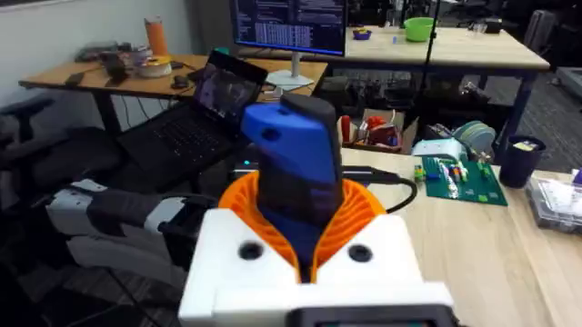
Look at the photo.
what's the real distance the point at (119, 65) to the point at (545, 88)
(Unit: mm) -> 4156 mm
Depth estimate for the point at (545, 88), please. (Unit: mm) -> 3657 mm
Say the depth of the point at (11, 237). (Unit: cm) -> 188.1 cm
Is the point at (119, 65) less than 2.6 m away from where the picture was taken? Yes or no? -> yes
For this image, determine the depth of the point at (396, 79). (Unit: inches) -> 129.4 in
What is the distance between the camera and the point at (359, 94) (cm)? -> 291.5 cm
